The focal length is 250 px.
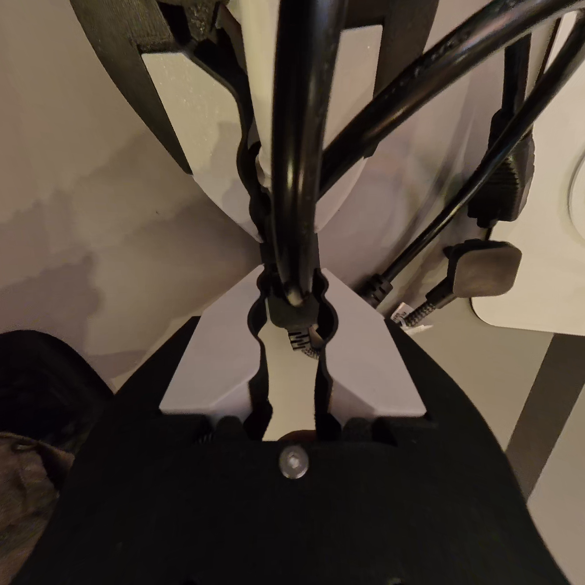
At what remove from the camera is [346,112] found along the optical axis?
8.5 cm

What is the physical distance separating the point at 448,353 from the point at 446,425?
17.8 cm

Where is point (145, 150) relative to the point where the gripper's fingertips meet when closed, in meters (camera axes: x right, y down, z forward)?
(-0.098, -0.080, 0.010)

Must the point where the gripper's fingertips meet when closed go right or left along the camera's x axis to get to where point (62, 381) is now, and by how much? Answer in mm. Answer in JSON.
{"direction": "left", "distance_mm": 178}

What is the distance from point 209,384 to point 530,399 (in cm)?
29.4

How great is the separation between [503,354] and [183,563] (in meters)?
0.263

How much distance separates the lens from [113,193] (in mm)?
169

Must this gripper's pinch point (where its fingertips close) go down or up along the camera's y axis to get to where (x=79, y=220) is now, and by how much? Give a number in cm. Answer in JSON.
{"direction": "up", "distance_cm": 3.6}

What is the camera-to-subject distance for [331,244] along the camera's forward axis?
183 millimetres

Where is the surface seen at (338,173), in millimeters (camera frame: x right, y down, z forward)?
(13, -33, 68)

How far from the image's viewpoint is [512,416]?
0.748ft

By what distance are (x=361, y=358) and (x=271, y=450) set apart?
3.9cm

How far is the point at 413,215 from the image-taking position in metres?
0.178

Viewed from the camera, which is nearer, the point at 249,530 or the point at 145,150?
the point at 249,530

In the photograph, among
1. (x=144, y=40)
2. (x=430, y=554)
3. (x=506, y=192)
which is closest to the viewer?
(x=430, y=554)

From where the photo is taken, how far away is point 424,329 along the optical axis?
20.2 cm

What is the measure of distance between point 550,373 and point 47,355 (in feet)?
1.367

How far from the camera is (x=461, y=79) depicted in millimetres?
156

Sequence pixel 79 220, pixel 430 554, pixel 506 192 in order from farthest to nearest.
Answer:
pixel 79 220
pixel 506 192
pixel 430 554

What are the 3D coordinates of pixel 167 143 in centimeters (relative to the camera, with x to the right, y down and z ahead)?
(-4.9, -5.8, 9.6)

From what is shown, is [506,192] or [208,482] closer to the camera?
[208,482]

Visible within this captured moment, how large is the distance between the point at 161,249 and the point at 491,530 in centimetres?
20.3

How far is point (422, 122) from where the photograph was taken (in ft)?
0.533

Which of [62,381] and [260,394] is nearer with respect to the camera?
[260,394]

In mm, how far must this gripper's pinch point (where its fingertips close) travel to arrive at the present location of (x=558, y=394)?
272

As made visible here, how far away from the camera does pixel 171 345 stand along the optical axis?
0.081 meters

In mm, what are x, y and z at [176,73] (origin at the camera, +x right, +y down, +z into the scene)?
(-36, -68, 76)
